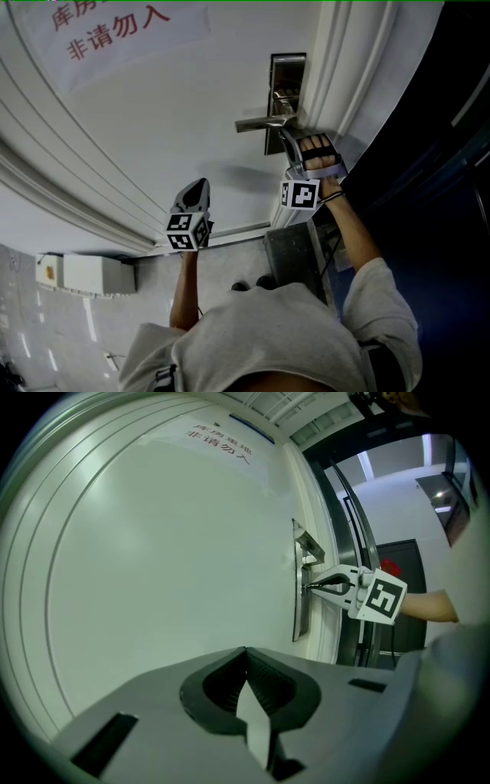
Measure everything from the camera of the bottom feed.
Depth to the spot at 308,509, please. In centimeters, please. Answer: Around 35.8 cm
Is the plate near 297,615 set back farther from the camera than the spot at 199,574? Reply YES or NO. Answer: YES
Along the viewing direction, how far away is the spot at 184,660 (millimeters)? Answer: Around 124 mm
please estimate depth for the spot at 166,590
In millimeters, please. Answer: Around 122 mm
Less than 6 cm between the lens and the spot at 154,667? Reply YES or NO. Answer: NO
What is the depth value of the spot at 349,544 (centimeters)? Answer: Around 47.1 cm
